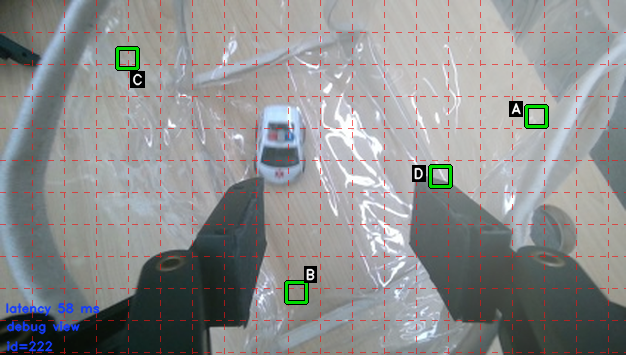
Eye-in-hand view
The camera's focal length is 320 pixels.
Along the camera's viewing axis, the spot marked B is twenty-six centimetres out.
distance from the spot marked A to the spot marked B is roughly thirty centimetres
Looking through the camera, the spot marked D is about thirty centimetres away.
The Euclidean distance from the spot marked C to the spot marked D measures thirty-one centimetres.
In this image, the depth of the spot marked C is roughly thirty centimetres.
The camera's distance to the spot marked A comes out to thirty-three centimetres.
